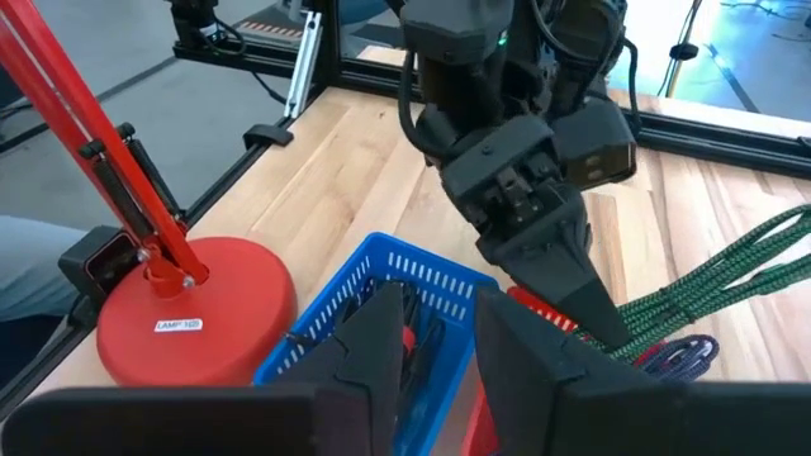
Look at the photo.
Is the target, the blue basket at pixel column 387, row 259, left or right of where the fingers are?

Left

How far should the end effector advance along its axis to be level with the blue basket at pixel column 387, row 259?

21.9 cm

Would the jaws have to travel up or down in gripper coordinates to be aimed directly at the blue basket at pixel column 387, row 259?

Down

